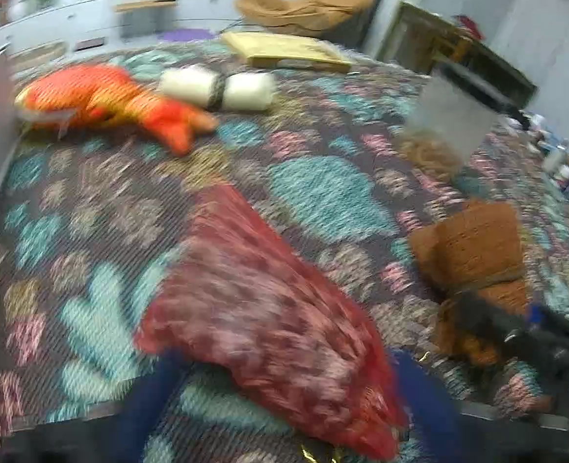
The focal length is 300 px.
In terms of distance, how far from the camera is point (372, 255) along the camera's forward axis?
0.206 metres

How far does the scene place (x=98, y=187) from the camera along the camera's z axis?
0.618 feet

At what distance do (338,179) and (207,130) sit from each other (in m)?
0.117

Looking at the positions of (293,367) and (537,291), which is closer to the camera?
(293,367)

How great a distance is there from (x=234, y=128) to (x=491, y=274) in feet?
0.782

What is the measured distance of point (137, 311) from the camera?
0.143 m

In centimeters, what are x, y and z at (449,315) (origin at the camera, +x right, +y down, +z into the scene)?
(10.7, 5.2, 16.9)

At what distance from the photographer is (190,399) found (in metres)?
0.122

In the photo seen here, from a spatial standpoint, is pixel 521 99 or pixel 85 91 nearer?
pixel 85 91

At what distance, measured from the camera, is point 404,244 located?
221 millimetres

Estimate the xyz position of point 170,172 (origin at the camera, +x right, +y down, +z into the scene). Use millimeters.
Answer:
(-84, -46, 212)

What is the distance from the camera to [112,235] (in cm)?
16.7

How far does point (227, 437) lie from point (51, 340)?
106mm

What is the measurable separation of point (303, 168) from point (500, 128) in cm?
67.0

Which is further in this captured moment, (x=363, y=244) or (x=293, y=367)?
(x=363, y=244)

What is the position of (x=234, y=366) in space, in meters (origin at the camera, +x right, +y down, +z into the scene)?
(-0.020, 0.052, 0.109)

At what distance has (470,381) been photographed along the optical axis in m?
0.158

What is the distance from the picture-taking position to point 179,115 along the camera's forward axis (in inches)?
8.28

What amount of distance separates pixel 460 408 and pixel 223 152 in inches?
9.12

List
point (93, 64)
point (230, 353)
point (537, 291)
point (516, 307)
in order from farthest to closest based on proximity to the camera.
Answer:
point (93, 64)
point (537, 291)
point (516, 307)
point (230, 353)

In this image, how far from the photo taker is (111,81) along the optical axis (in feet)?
0.651

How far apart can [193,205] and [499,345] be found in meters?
0.206

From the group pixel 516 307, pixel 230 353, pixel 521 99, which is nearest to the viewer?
pixel 230 353
